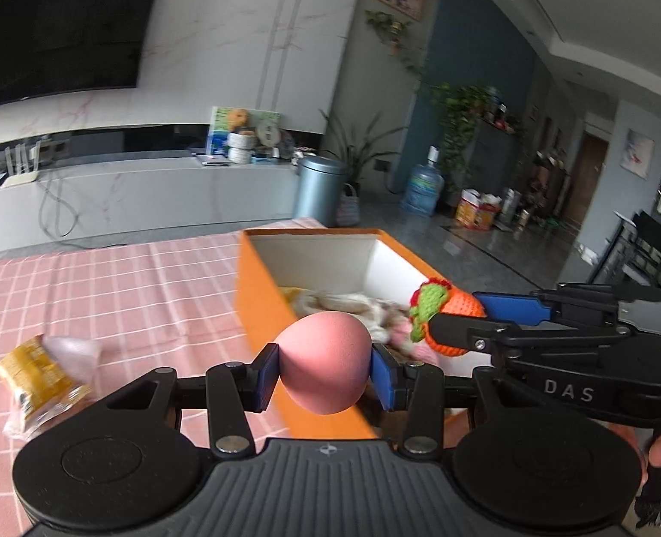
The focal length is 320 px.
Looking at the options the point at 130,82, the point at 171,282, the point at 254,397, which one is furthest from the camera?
the point at 130,82

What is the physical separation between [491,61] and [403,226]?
2.118m

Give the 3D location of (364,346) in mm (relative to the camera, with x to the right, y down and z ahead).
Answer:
(15, 34, 135)

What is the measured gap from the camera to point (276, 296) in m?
0.271

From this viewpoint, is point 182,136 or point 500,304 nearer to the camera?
point 500,304

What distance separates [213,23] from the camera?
1210mm

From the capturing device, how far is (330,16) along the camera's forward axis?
4.963 ft

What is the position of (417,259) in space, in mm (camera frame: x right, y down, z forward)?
(115, -12, 411)

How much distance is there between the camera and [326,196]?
64.59 inches

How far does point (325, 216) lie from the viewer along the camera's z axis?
1.704 m

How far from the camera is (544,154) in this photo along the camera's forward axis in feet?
13.494

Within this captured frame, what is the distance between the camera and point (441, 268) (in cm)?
172.2

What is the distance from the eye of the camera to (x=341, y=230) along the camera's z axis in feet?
1.432

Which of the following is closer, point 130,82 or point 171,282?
point 171,282

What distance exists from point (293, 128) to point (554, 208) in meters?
5.099

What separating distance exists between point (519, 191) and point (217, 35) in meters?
4.052

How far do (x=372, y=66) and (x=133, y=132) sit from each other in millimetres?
1588

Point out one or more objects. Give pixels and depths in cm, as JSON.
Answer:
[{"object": "orange box", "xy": [257, 297], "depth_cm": 31.9}, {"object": "fruit", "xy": [465, 303], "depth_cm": 17.0}, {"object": "pink egg-shaped sponge", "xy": [326, 360], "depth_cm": 12.7}, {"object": "pink checked tablecloth", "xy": [133, 297], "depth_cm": 38.4}]
